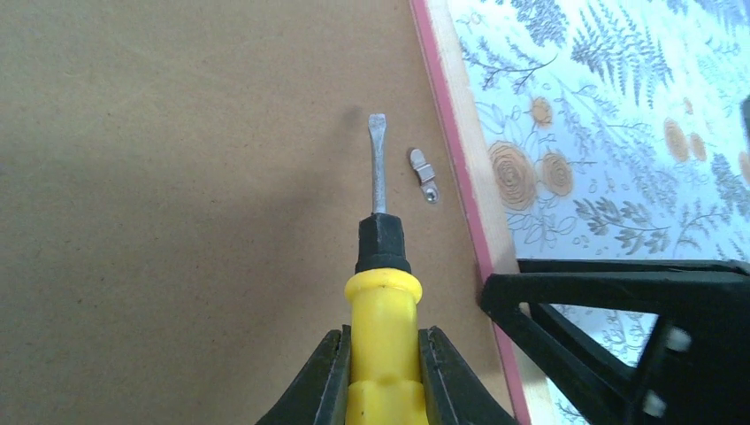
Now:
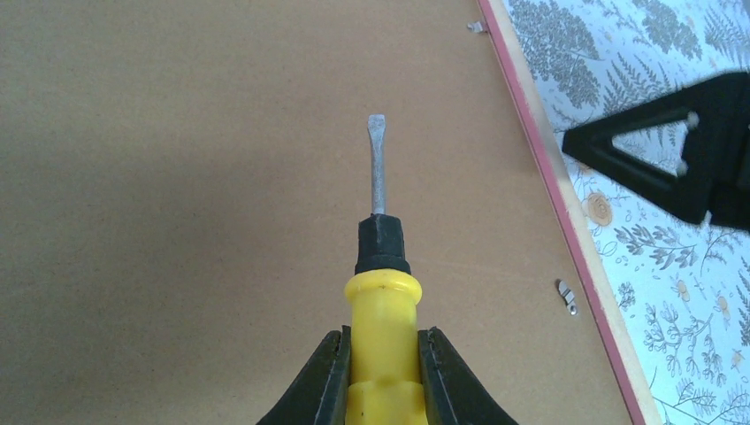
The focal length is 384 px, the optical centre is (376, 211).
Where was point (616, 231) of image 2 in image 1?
[577, 204]
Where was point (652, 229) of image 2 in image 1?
[620, 205]
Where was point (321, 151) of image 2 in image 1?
[103, 39]
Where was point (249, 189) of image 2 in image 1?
out of view
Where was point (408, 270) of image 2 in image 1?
on the gripper
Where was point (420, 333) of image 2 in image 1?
on the gripper
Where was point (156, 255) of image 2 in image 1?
out of view
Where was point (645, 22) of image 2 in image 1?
out of view
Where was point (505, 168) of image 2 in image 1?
[426, 103]
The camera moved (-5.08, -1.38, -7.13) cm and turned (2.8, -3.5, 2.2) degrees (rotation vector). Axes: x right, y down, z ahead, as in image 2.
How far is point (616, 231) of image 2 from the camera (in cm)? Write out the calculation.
In image 1: (577, 204)
Lens distortion: small
With the camera's turn undone = (577, 204) rotated by (-2.8, 3.5, -2.2) degrees = (608, 214)
Disparity in y = 214 - 231 = -17 px
Pixels from centre = 214 - 211 = 3 px
Depth = (focal length * move down - pixels from centre * move ahead) / disparity = (384 * (-1.38) - 3 * (-7.13)) / (-17) = (-529.92 - (-21.39)) / (-17) = -508.53 / (-17) = 29.9 cm
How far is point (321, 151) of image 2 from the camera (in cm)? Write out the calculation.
In image 1: (103, 39)
Lens distortion: small
With the camera's turn undone = (103, 39) rotated by (-2.8, 3.5, -2.2) degrees = (136, 77)
Disparity in x = 136 - 321 = -185 px
Pixels from centre = 136 - 376 = -240 px
Depth = (focal length * move right - pixels from centre * move ahead) / disparity = (384 * (-5.08) - (-240) * (-7.13)) / (-185) = (-1950.72 - 1711.2) / (-185) = -3661.92 / (-185) = 19.8 cm
